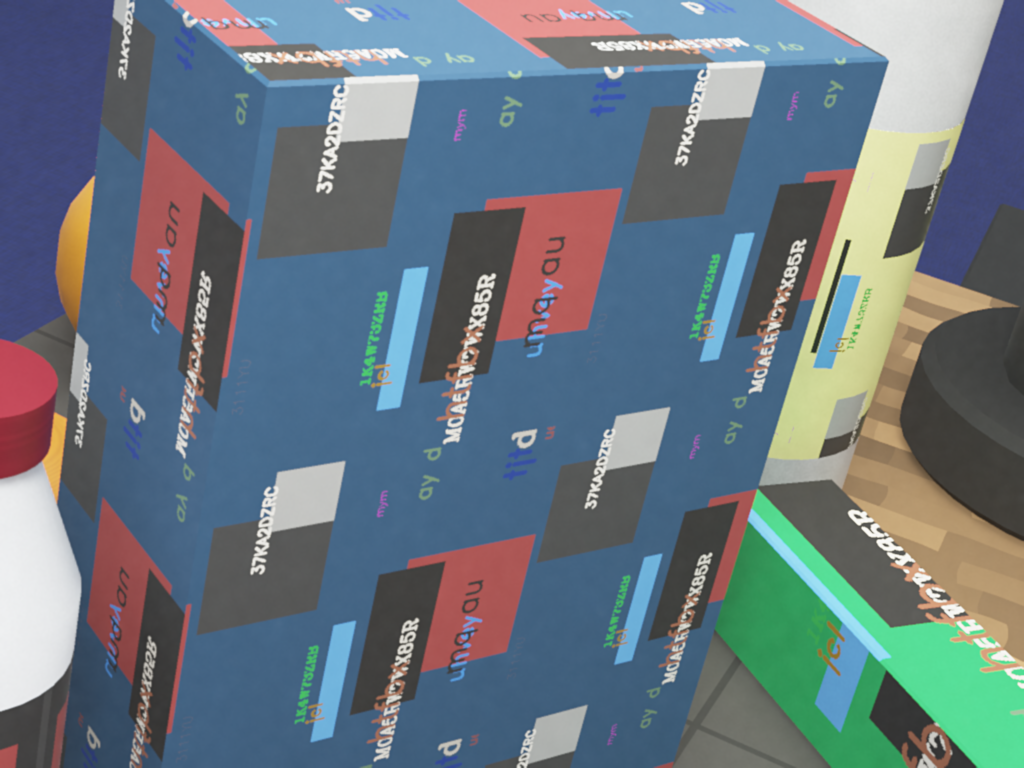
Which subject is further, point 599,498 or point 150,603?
point 599,498

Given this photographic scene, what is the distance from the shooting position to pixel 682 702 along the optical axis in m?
0.514

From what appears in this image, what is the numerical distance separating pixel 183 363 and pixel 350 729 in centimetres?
10.3

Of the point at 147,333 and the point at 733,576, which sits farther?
the point at 733,576

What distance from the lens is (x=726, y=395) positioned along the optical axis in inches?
18.17

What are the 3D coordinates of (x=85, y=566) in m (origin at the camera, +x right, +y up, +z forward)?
(-0.092, -0.040, 0.439)

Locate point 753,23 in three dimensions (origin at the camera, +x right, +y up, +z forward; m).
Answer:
(0.052, 0.078, 0.436)

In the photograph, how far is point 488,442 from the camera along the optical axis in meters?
0.425

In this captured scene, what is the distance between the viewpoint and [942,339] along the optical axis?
0.746 m

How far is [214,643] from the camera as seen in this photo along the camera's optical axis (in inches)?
16.12

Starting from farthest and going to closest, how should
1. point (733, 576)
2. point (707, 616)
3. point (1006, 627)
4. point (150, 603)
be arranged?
point (1006, 627)
point (733, 576)
point (707, 616)
point (150, 603)

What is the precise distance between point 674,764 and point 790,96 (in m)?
0.205

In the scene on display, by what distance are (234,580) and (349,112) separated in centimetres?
10.1

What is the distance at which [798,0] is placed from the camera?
56.4cm

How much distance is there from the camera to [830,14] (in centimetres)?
56.0

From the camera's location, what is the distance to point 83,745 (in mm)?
452

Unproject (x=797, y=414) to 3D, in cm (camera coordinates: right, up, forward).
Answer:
(8.7, -0.9, 61.6)

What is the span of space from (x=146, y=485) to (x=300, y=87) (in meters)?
0.098

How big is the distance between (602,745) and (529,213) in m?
0.164

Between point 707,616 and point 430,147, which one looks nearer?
point 430,147

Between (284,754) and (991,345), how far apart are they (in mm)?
397

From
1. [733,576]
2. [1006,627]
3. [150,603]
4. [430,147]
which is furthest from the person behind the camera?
[1006,627]

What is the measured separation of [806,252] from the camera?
452mm
